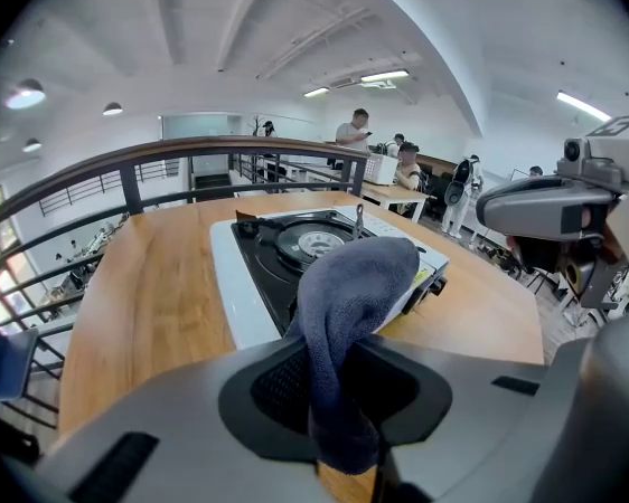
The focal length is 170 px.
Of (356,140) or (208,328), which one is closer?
(208,328)

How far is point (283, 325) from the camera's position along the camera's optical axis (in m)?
0.132

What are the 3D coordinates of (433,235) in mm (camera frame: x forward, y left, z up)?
(554, -450, 63)

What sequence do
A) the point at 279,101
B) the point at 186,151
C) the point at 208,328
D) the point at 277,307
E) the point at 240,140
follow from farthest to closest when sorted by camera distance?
the point at 279,101
the point at 240,140
the point at 186,151
the point at 208,328
the point at 277,307

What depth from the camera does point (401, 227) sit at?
1.872 ft

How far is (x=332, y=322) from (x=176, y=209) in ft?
2.180

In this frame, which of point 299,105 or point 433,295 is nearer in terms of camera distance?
point 433,295

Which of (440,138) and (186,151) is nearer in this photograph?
(186,151)

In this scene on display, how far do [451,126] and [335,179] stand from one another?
4.057 m

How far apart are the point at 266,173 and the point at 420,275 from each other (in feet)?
11.502

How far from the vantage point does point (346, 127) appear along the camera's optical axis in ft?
6.444

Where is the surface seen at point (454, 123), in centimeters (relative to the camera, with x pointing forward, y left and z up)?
(262.1, -319.0, 302.1)

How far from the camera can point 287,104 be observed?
15.688ft

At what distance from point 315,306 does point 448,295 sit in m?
0.337

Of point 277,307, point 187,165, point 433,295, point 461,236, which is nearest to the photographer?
point 277,307

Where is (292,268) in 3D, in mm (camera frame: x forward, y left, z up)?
(192, 25, -20)

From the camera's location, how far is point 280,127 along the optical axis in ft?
17.109

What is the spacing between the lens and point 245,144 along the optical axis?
0.642 m

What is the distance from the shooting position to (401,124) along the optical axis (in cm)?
367.3

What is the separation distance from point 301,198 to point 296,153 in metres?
0.280

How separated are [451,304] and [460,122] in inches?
191.73

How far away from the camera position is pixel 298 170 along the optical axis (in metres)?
2.152

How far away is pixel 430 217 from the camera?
11.768 feet
